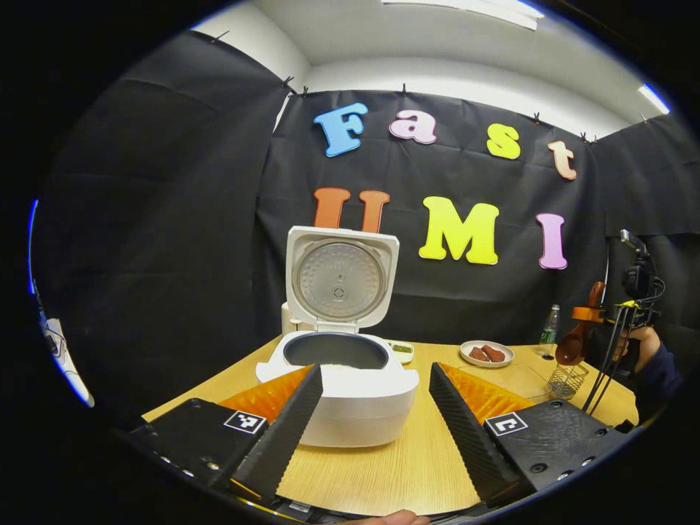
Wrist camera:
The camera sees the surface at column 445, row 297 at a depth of 89.3 centimeters.
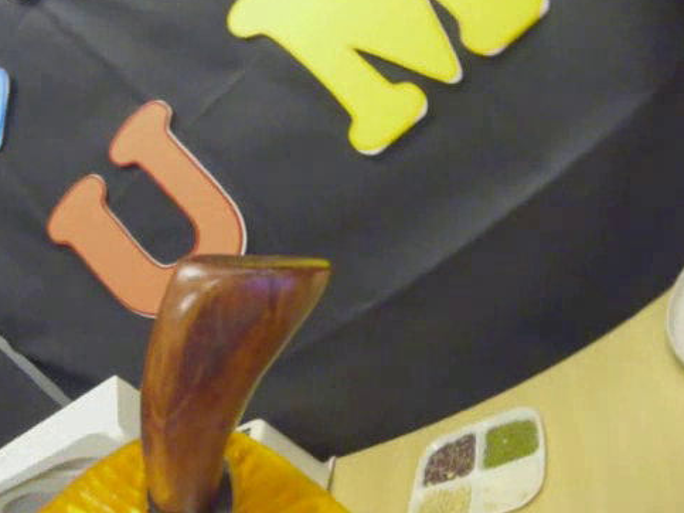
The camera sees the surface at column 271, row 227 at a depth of 61.5 centimeters.
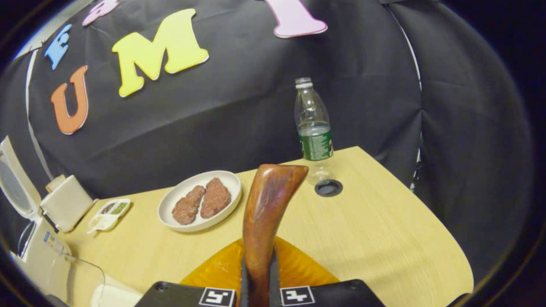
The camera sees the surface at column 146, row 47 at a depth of 42.4 centimeters.
